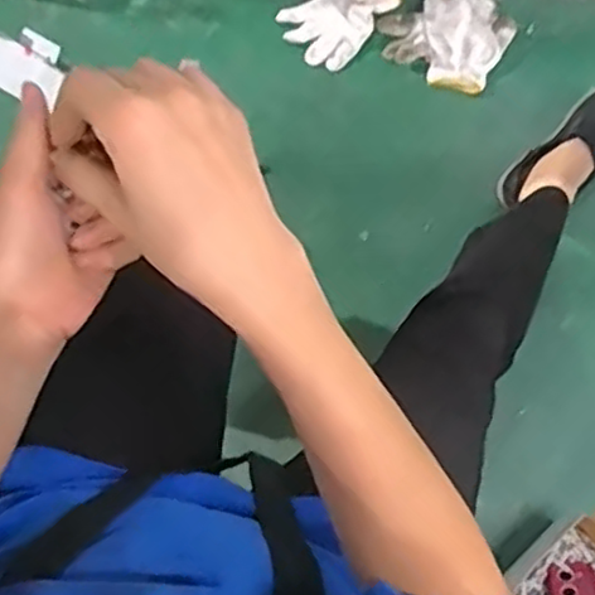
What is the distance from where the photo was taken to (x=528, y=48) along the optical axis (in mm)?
1247

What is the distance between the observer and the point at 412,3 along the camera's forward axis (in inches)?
49.53

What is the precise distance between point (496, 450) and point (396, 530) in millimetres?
704

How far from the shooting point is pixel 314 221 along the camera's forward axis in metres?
1.150

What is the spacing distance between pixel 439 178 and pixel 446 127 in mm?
91

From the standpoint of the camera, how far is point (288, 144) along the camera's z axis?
3.926 ft

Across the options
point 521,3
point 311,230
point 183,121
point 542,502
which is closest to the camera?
point 183,121

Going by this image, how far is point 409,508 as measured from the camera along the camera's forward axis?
0.374 m

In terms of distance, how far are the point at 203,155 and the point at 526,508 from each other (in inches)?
33.09

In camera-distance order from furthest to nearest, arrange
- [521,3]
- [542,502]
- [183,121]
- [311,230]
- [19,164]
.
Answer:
[521,3]
[311,230]
[542,502]
[19,164]
[183,121]

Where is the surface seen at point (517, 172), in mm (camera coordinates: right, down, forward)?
(304, -172, 1129)

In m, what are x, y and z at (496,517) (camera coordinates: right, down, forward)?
(0.258, 0.286, 1.030)

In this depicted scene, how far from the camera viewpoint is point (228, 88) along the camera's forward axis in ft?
3.955

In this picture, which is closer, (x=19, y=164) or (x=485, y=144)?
(x=19, y=164)

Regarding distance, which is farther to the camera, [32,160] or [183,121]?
[32,160]

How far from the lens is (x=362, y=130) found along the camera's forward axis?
122.8 cm

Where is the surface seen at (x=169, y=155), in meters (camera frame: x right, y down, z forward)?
(-0.050, -0.055, 0.322)

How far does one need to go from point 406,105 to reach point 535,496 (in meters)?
0.604

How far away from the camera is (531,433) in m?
1.036

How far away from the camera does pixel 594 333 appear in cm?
111.1

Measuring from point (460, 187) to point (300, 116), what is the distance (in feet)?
0.850

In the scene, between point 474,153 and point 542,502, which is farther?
point 474,153

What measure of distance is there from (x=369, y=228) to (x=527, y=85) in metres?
0.337
